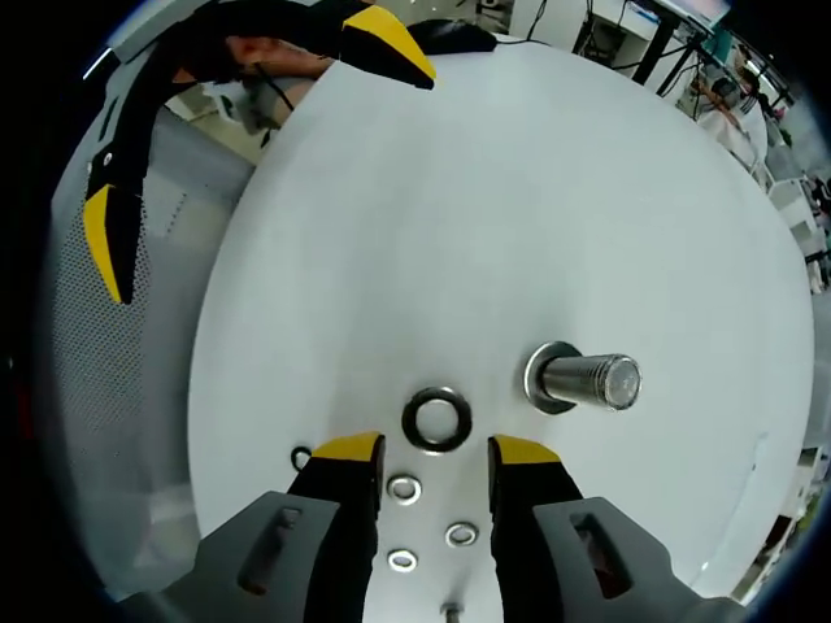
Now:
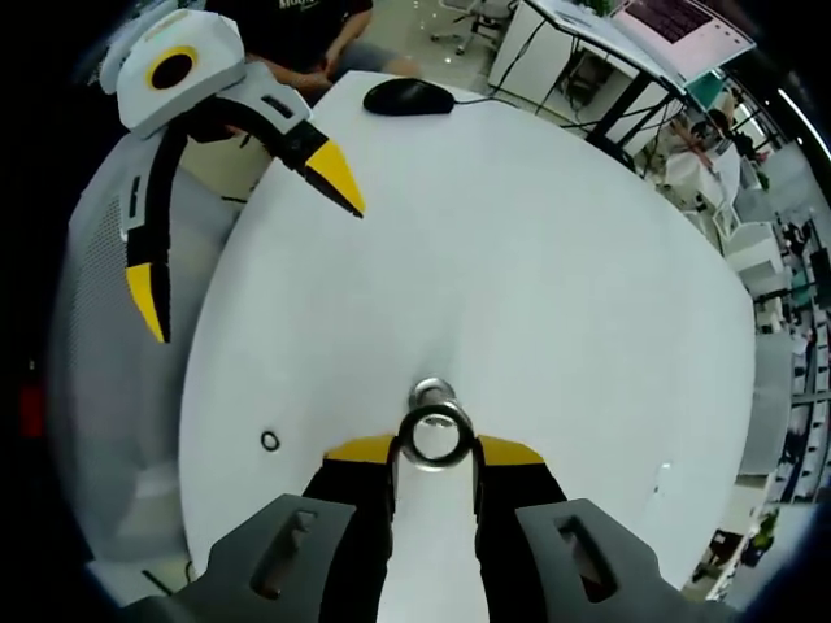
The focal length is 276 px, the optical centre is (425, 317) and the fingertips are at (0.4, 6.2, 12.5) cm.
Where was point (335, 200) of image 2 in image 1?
[392, 75]
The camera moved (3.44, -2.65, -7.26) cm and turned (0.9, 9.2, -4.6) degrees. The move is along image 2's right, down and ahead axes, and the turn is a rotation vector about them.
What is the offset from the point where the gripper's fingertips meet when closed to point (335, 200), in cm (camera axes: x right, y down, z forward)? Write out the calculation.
Match in image 1: (392, 75)
Lens distortion: too large to triangulate
Depth ≈ 14.8 cm
Right of the camera ≈ -5.3 cm
Down from the camera ≈ -7.0 cm
From the fingertips = (right, down, depth) - fingertips = (-5.3, -7.0, 14.8) - (0.4, 6.2, 12.5) = (-5.7, -13.2, 2.3) cm
Between the fingers? no
